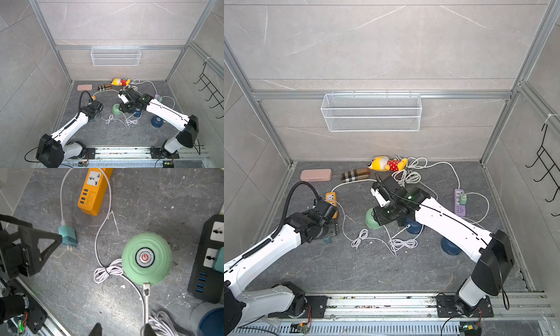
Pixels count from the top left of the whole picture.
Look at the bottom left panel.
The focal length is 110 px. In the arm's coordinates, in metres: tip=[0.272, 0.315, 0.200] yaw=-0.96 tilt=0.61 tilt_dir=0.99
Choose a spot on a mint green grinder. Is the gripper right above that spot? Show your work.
Mint green grinder: at (146, 257)
Going straight down, the gripper lands at: (144, 293)
Error right in the image ≈ 0.014 m
Error up in the image ≈ 0.066 m
Image right, in the arm's axes = (cos(yaw), sin(yaw)) = (cos(-0.96), sin(-0.96)) = (0.574, -0.819)
Image up, in the arm's axes = (-sin(yaw), cos(yaw)) = (0.819, 0.574)
Move = error right × image right + error up × image up = 0.014 × (0.574, -0.819) + 0.066 × (0.819, 0.574) = (0.062, 0.026) m
New position = tip + move = (0.272, 0.315) + (0.062, 0.026) = (0.334, 0.341) m
Distance to move = √(0.062² + 0.026²) = 0.067 m
Lined up (within 0.02 m)? 0.067 ≥ 0.02, so no
